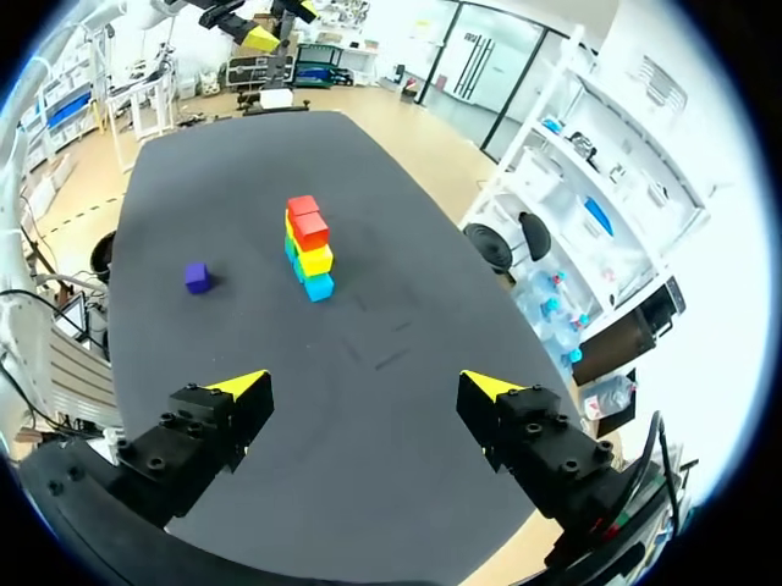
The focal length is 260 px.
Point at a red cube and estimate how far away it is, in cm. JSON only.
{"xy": [310, 231], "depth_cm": 26.5}
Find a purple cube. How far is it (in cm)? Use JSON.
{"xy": [197, 275], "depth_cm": 28.4}
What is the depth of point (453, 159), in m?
2.527
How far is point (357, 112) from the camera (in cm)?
263.2
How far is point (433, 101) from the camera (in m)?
3.301
